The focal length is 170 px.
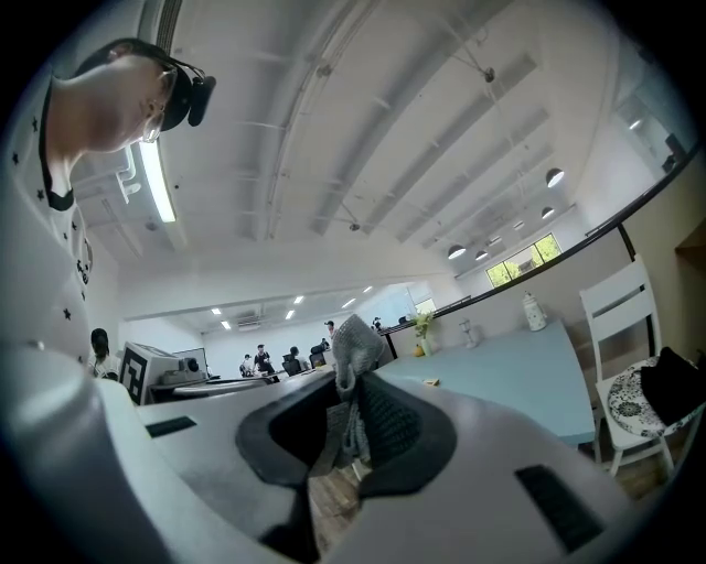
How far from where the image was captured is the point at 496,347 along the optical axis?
2.101 feet

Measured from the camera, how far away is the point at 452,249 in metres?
4.081

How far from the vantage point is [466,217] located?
4.674 m

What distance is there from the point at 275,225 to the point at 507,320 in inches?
133.34

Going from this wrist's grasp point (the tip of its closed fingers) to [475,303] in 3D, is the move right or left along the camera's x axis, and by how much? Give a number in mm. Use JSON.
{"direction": "right", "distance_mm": 759}

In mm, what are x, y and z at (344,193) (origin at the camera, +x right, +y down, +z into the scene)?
(-180, -1721, 2834)

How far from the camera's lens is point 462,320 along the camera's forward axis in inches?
34.52

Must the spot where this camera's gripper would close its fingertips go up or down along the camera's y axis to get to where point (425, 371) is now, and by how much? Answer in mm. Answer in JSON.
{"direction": "down", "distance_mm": 405}

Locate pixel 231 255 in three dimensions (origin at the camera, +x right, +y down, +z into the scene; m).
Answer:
(-2.262, -0.575, 2.622)

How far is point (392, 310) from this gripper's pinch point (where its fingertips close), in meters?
5.440

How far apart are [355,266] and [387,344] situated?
8.598 ft

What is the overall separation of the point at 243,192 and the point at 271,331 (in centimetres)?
457.3

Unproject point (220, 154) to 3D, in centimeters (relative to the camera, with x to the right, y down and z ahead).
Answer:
(-175.2, -172.0, 147.1)

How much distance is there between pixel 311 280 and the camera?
3.221 metres

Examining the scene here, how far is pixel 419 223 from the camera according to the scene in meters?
4.764

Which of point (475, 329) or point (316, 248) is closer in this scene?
point (475, 329)

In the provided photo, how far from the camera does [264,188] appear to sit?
6.834 ft

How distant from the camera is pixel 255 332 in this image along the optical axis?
17.070 ft

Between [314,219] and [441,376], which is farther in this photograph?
[314,219]

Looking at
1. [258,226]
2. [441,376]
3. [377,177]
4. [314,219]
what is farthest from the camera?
[314,219]

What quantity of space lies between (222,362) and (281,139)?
6313mm

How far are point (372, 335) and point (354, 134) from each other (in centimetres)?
305.6

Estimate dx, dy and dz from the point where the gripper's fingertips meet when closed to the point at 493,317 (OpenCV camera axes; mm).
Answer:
(826, 133, 698)

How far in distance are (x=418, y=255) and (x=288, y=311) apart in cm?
488.4

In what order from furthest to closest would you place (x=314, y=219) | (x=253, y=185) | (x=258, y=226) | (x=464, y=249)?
(x=464, y=249)
(x=314, y=219)
(x=258, y=226)
(x=253, y=185)

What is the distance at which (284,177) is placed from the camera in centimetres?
206.4

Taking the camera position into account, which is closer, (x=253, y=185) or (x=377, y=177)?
(x=253, y=185)
